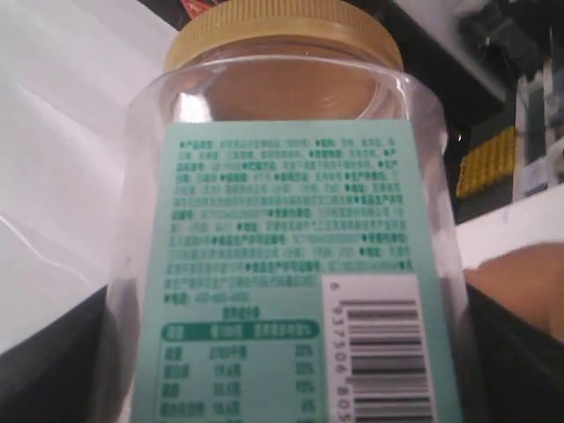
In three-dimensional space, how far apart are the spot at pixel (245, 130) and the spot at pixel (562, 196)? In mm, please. 641 millimeters
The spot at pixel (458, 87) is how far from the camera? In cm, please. 206.5 centimeters
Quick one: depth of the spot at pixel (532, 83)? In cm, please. 188.6 centimeters
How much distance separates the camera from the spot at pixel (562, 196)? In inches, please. 23.3 inches
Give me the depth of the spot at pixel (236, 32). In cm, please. 9.8 centimeters
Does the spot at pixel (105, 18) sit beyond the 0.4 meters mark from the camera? Yes
